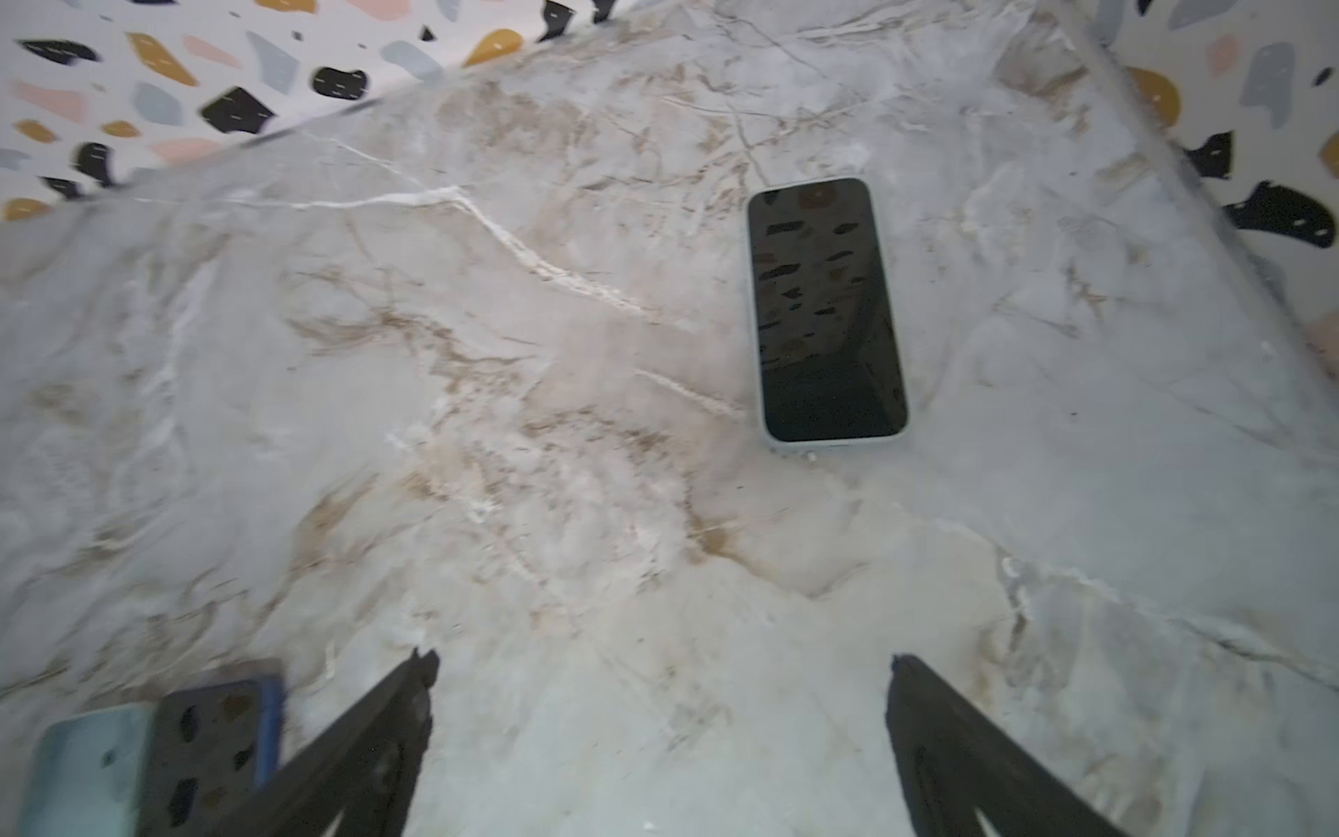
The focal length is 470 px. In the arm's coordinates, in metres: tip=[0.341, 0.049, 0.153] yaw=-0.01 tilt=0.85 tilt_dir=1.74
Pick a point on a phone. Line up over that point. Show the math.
Phone: pixel (830, 367)
Where the gripper would land: (713, 639)
Offset right in the image ≈ 0.067 m
Offset up in the image ≈ 0.122 m
Image right, in the arm's axes = (cos(yaw), sin(yaw)) = (cos(-0.01), sin(-0.01)) = (1.000, -0.010)
Image up, in the arm's axes = (-sin(yaw), cos(yaw)) = (0.010, 1.000)
Move = offset right * image right + offset up * image up = 0.067 * (1.000, -0.010) + 0.122 * (0.010, 1.000) = (0.068, 0.121) m
New position = tip + move = (0.341, 0.049) + (0.068, 0.121) = (0.409, 0.170) m
Length of the move = sqrt(0.068^2 + 0.121^2) = 0.139 m
Lined up before moving (within 0.02 m)? 0.139 >= 0.02, so no
